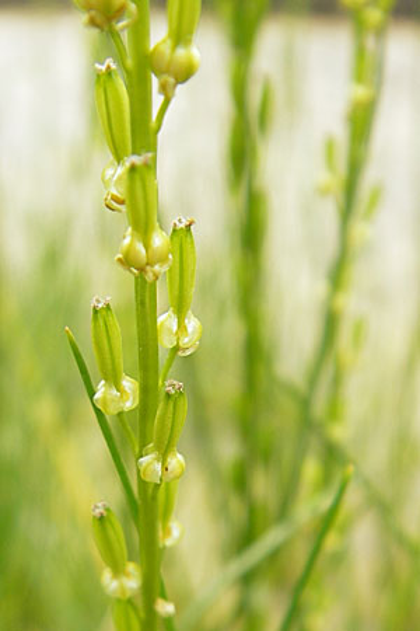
Prompt: Which is the closer of the two, the slender green stem near (143, 439) or the green flowering stem near (343, 247)? Answer in a sentence.
Response: Comparing how far the slender green stem near (143, 439) and the green flowering stem near (343, 247) are from the camera, the nearer is the slender green stem.

Prompt: In this picture, how far from the camera is the green seed capsule near (181, 292)? Answer in a sentence.
Response: Measured from the camera, the green seed capsule near (181, 292) is 5.4 centimetres away.

Prompt: Next, the distance between the green seed capsule near (181, 292) and the grass blade near (104, 426). Answer in a sentence.
Response: As the crow flies, the green seed capsule near (181, 292) to the grass blade near (104, 426) is 0.8 centimetres.

Prompt: What's the camera's distance to point (142, 110)? Tell me briefly.
Response: Point (142, 110) appears at a camera distance of 5.0 centimetres.

Prompt: which one is more distant point (353, 108) or the grass blade near (104, 426)
Answer in a sentence.
Response: Between point (353, 108) and the grass blade near (104, 426), the one lying at greater depth is point (353, 108).

Prompt: From where this photo was taken, how far away is point (167, 435)? Tell me briefly.
Response: Point (167, 435) lies at roughly 5.3 centimetres from the camera.

Prompt: So how far is the green flowering stem near (343, 247) from the slender green stem near (143, 439)? Answer in a sentence.
Response: As the crow flies, the green flowering stem near (343, 247) to the slender green stem near (143, 439) is 4.6 centimetres.

